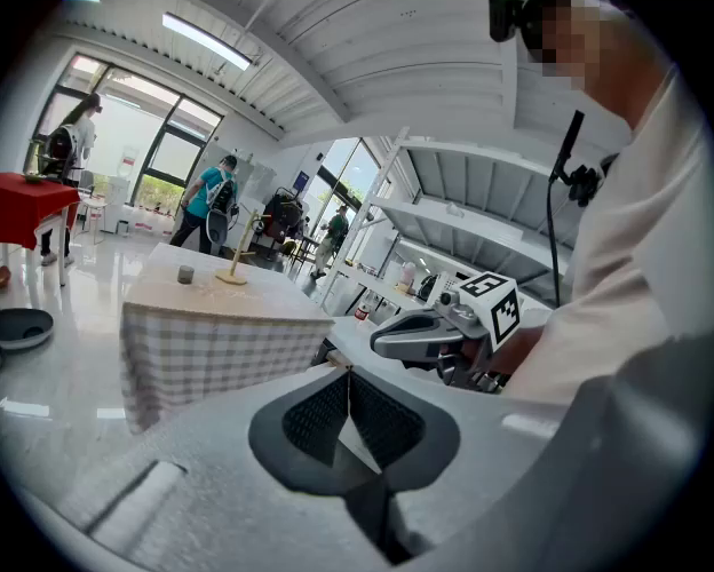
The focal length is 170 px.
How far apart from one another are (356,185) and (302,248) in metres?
2.923

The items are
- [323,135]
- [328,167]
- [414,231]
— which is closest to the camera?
[414,231]

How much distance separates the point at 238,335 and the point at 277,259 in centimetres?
375.3

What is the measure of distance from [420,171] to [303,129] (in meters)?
2.872

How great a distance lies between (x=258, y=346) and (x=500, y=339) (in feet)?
2.297

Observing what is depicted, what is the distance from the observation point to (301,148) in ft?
10.750

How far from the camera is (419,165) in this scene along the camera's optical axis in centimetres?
101.0

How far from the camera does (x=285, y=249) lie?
3934mm

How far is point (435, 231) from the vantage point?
38.15 inches

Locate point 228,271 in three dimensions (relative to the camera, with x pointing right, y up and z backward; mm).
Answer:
(-622, 68, -721)

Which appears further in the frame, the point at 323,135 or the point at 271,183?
the point at 271,183

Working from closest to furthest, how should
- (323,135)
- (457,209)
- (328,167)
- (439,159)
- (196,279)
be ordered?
(196,279)
(457,209)
(439,159)
(323,135)
(328,167)

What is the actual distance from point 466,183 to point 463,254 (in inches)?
19.12

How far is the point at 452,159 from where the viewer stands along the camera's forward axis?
808 millimetres

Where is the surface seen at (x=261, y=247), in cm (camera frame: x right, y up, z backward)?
(-214.1, 86.1, -353.5)

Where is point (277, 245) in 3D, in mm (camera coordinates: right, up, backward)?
(-1825, 935, -3704)

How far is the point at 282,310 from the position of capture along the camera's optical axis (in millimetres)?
686

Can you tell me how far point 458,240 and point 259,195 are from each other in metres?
3.509

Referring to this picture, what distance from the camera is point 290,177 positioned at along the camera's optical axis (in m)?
3.424

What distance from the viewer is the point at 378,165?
18.281 feet

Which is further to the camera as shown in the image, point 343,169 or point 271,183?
point 343,169

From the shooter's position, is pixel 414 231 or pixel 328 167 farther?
pixel 328 167

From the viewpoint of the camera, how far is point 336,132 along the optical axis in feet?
6.748
